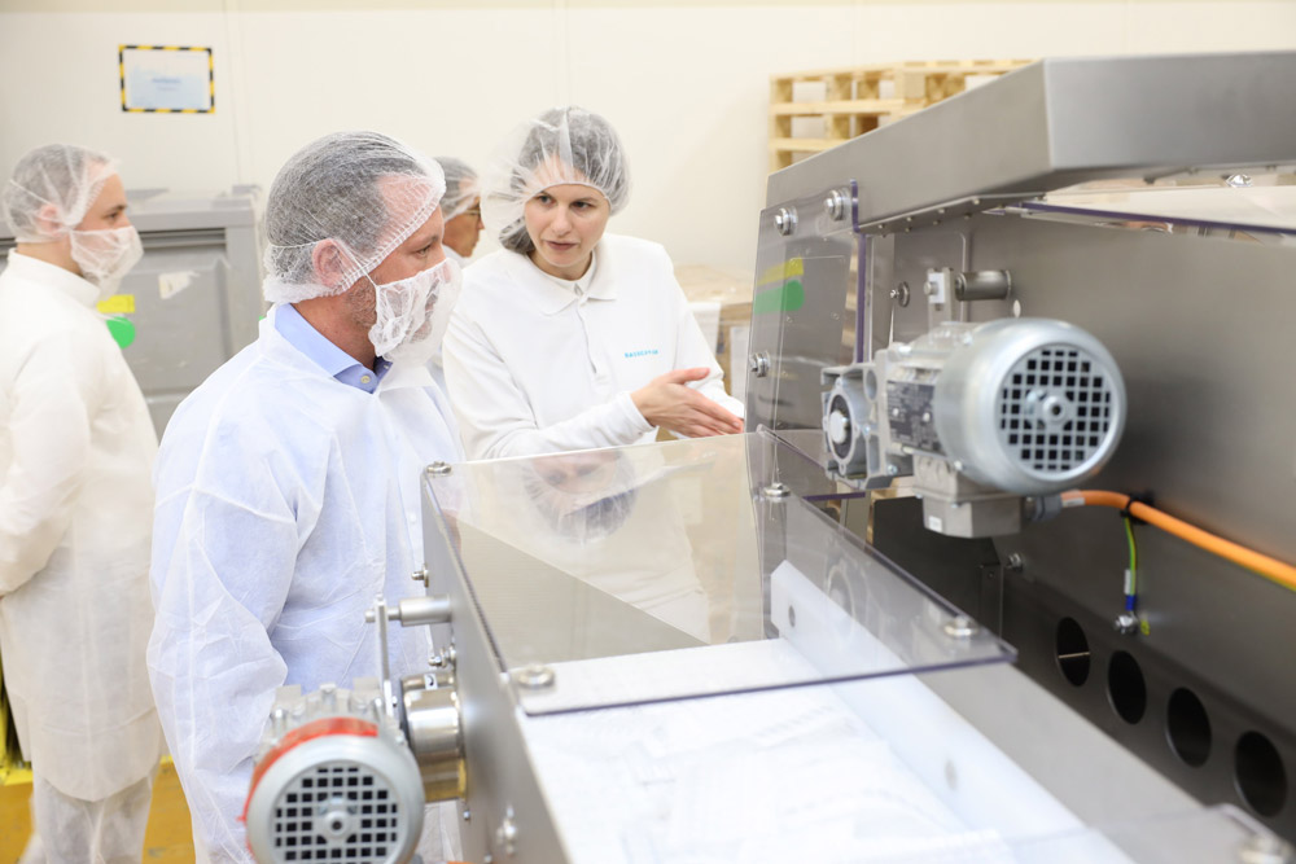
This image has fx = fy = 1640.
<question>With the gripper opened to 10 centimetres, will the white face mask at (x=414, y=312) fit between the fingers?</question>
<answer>No</answer>
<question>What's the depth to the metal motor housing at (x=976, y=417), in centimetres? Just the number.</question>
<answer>140.4</answer>
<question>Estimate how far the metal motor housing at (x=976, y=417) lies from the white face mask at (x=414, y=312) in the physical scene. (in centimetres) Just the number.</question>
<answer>118.1</answer>
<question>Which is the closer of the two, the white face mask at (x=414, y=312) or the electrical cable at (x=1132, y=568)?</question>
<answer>electrical cable</answer>
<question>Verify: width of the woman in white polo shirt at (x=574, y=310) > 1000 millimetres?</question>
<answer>No</answer>
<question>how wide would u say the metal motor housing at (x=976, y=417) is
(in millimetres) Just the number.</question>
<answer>183</answer>
